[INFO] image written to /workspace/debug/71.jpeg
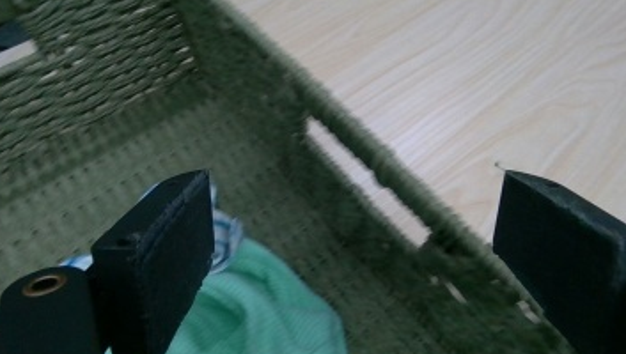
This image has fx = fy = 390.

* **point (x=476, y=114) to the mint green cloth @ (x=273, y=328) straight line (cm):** 23.1
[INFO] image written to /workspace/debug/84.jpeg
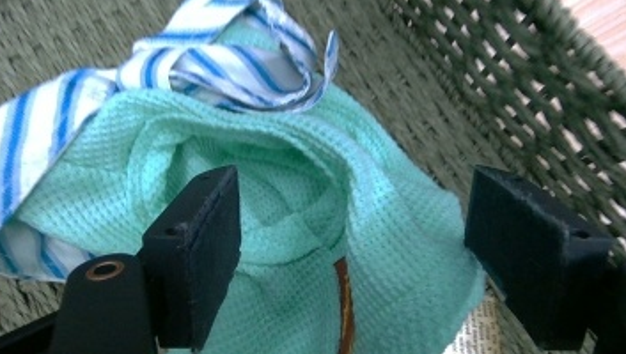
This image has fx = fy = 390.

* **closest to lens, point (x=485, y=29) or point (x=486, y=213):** point (x=486, y=213)
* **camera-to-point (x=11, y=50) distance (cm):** 18.1
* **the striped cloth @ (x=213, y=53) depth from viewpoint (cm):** 13.5
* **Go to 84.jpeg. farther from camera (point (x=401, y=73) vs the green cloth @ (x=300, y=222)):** point (x=401, y=73)
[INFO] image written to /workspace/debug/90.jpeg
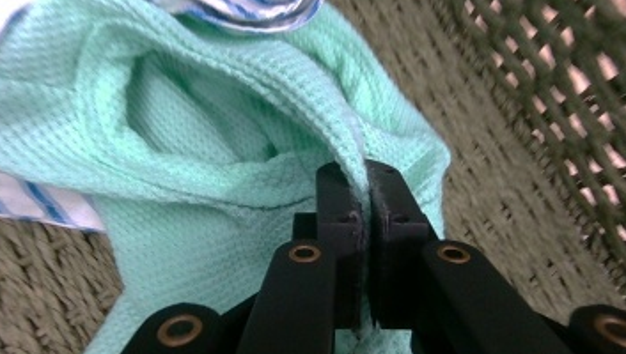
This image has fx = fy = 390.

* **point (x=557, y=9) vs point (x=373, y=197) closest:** point (x=373, y=197)
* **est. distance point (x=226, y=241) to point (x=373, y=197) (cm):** 4.8
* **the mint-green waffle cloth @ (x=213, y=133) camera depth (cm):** 11.3
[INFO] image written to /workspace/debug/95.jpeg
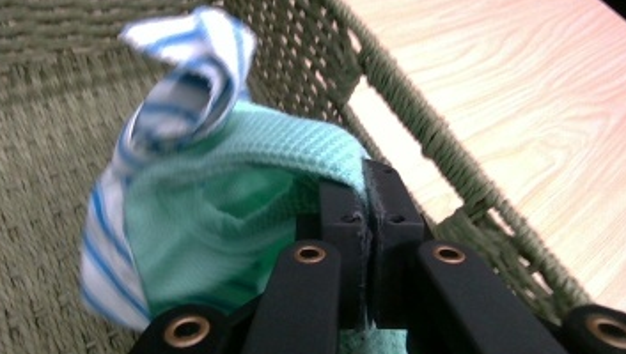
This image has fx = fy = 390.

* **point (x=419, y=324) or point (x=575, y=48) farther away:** point (x=575, y=48)
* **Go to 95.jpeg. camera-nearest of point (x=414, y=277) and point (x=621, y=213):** point (x=414, y=277)
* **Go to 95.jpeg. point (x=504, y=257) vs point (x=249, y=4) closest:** point (x=504, y=257)
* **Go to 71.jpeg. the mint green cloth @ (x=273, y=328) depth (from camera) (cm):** 17.8
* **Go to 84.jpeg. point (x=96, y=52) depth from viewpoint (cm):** 18.1
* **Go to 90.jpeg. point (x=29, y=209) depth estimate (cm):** 11.6
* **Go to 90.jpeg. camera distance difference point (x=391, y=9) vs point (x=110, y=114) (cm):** 5.4
